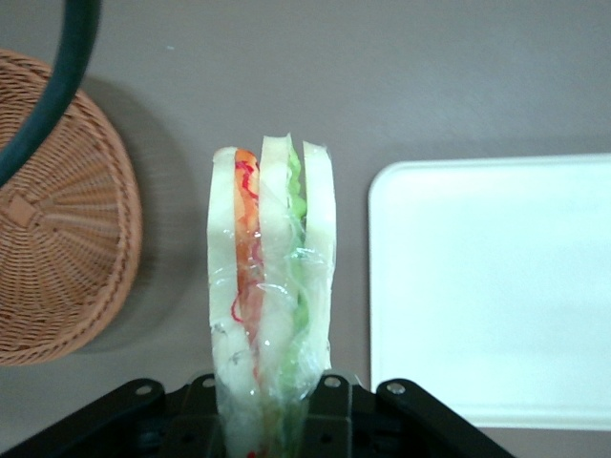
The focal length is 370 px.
Between the sandwich @ (272, 305) and the spot at pixel (429, 180), the one that comes first in depth is the sandwich @ (272, 305).
The basket @ (57, 219) has a depth from the camera of thirty-seven centimetres.
Measured from the camera, the tray @ (496, 286) is thirty-six centimetres away.
From the lens, the spot at pixel (40, 322) is about thirty-nine centimetres away.
The distance between the lens and the spot at pixel (335, 101) is thirty-five centimetres.
From the viewpoint of this photo, the spot at pixel (171, 324) is forty centimetres away.
The 3D distance between the sandwich @ (272, 305) and the tray @ (496, 286) comes to thirty-one centimetres.
